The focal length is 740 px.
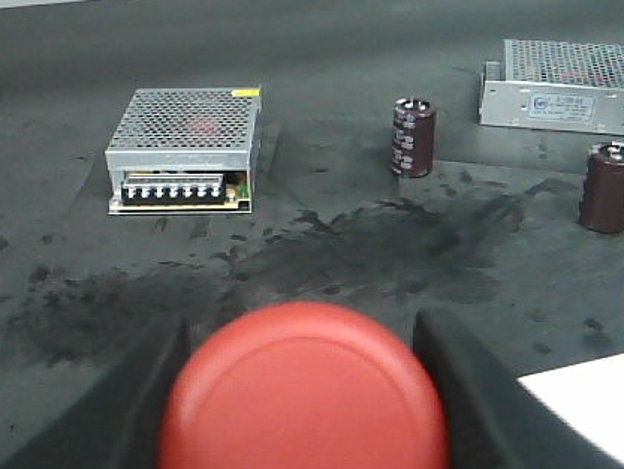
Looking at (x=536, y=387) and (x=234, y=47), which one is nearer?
(x=536, y=387)

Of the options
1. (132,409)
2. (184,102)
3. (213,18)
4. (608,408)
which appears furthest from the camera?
(213,18)

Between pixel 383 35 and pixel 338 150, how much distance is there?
0.869 ft

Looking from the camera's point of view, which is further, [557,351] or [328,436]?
[557,351]

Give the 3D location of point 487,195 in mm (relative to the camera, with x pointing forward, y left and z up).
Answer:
(511, -120, 27)

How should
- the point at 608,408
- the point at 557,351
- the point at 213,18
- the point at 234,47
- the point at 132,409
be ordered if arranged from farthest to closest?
the point at 213,18 → the point at 234,47 → the point at 557,351 → the point at 608,408 → the point at 132,409

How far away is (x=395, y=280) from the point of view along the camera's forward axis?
436 mm

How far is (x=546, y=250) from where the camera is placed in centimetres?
45.8

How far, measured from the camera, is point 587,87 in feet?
1.854

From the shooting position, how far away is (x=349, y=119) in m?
0.616

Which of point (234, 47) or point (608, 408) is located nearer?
point (608, 408)

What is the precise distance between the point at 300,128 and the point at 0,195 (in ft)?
0.763

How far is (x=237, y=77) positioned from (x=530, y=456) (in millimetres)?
652

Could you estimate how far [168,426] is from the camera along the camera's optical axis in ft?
0.293

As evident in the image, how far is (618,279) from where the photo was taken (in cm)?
43.4

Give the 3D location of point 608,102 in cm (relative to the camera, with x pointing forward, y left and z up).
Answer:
(56.8, -22.6, 10.1)

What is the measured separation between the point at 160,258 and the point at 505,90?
0.302 metres

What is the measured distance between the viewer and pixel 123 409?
8.0 cm

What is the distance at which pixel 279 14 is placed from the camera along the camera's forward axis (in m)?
0.847

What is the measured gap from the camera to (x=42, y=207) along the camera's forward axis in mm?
507

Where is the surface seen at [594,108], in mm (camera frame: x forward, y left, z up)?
(572, -218, 97)

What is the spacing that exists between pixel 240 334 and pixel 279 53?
0.678 metres

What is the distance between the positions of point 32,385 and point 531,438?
34.0 cm
